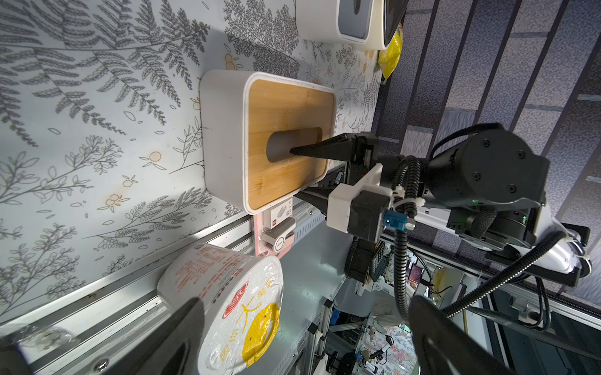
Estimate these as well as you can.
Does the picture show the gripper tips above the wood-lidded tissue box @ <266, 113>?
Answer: No.
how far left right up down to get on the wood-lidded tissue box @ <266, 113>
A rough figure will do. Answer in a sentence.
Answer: Lining the jaws up with the wood-lidded tissue box @ <266, 113> requires a translation of 1 inch to the left and 2 inches up.
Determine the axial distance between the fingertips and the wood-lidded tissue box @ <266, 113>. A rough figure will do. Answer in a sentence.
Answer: In the pointing direction, the distance still to close between the jaws and the wood-lidded tissue box @ <266, 113> is 5 inches.
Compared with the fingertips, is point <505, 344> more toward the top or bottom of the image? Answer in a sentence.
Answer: Point <505, 344> is nearer the bottom of the image than the fingertips.
